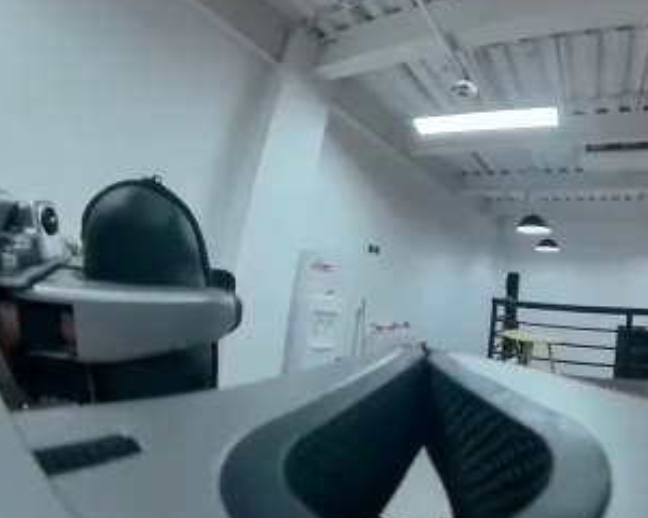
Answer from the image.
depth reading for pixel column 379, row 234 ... 3.79 m
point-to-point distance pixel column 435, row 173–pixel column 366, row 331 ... 2.50 m
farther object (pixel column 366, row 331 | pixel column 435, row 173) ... pixel column 435, row 173
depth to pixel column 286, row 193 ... 2.53 m
